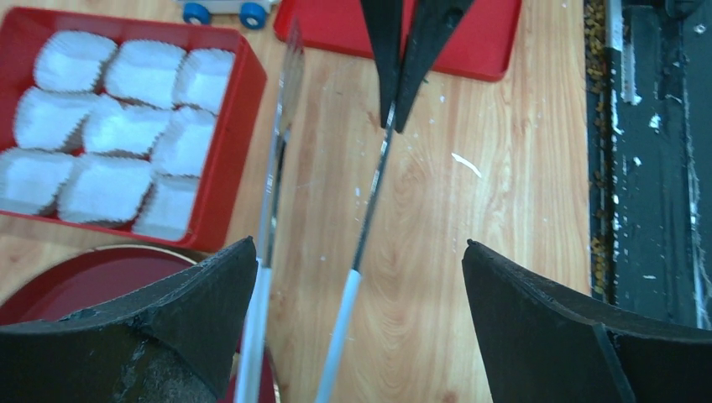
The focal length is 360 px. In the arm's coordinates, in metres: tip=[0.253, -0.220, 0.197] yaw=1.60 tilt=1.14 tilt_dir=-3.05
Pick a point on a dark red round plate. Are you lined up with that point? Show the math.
Dark red round plate: at (97, 276)
Where the gripper would land, going straight down: (386, 274)
Error right in the picture: about -0.276 m
Error up in the picture: about -0.004 m
Picture right, in the arm's axes = (cos(yaw), sin(yaw)) = (cos(1.60), sin(1.60)) = (-0.029, 1.000)
Picture up, in the arm's axes = (-sin(yaw), cos(yaw)) = (-1.000, -0.029)
Move = error right * picture right + error up * picture up = -0.276 * (-0.029, 1.000) + (-0.004) * (-1.000, -0.029) = (0.012, -0.276) m
Goal = tip + move = (0.253, -0.220) + (0.012, -0.276) = (0.265, -0.496) m
Length of the move = sqrt(0.012^2 + (-0.276)^2) = 0.276 m
Lined up (within 0.02 m)? 0.276 >= 0.02, so no
